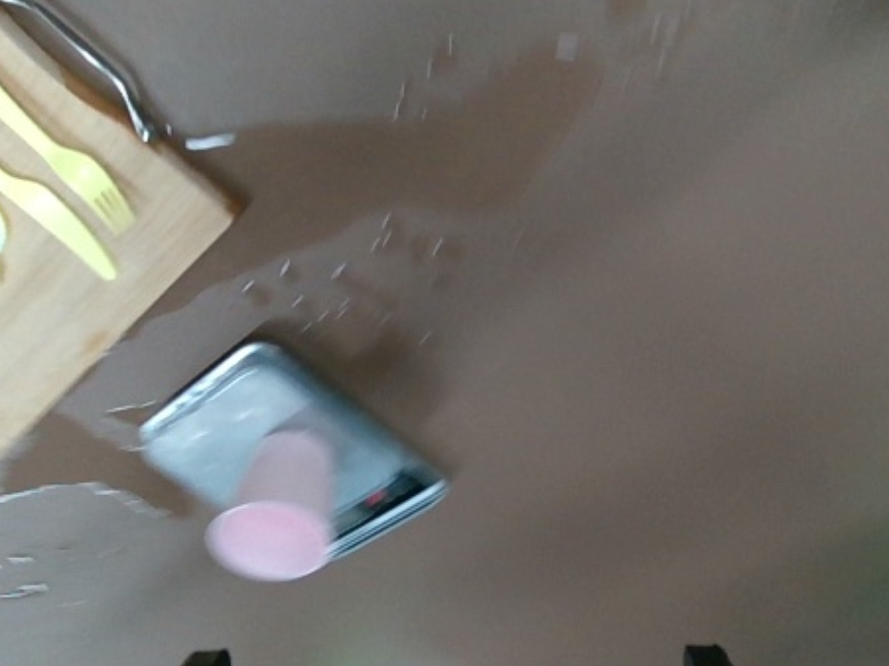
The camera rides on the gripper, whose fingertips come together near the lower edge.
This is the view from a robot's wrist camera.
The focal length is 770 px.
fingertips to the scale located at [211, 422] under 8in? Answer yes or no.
no

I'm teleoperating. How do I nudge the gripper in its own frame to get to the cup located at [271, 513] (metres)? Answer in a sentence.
Using the gripper's own axes, the move from the fingertips to the cup located at [271, 513] is 0.139m to the left, 0.063m down and 0.318m forward.

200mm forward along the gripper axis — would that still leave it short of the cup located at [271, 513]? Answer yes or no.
yes

